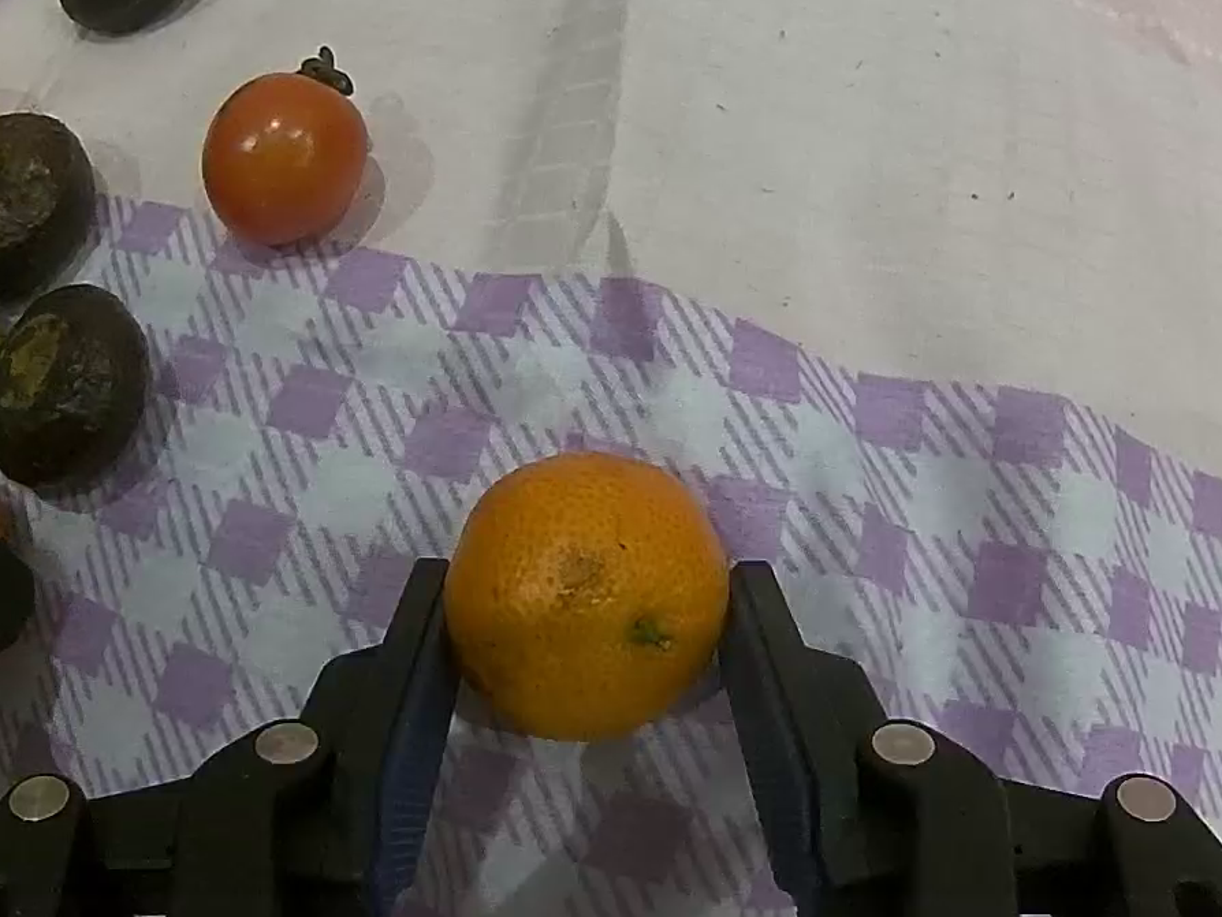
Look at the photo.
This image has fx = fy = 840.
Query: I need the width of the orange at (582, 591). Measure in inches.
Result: roughly 1.4 inches
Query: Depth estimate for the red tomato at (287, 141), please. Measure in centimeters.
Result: roughly 13.5 centimeters
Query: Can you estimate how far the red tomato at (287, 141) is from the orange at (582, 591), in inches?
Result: roughly 3.6 inches
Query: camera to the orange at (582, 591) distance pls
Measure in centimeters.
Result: roughly 9.7 centimeters
